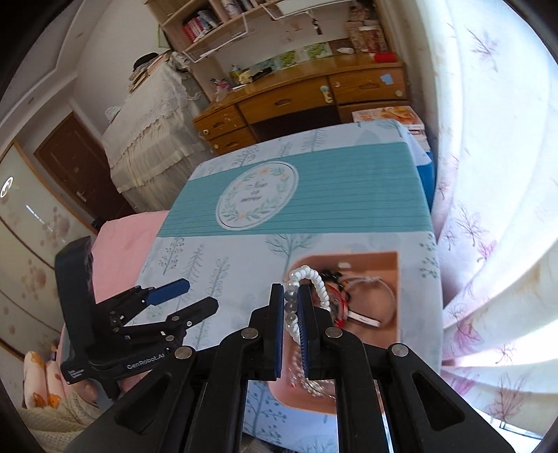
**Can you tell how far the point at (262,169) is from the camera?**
0.506 meters.

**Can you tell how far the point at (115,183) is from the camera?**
1.770 meters.

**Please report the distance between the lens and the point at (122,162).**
1.493 meters.

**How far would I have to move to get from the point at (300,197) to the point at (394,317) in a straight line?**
0.268 meters.

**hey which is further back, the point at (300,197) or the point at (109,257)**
The point at (109,257).

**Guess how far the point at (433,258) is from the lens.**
0.236 meters.

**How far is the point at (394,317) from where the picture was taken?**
0.216 meters.

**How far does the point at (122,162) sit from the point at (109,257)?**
1.088 meters.

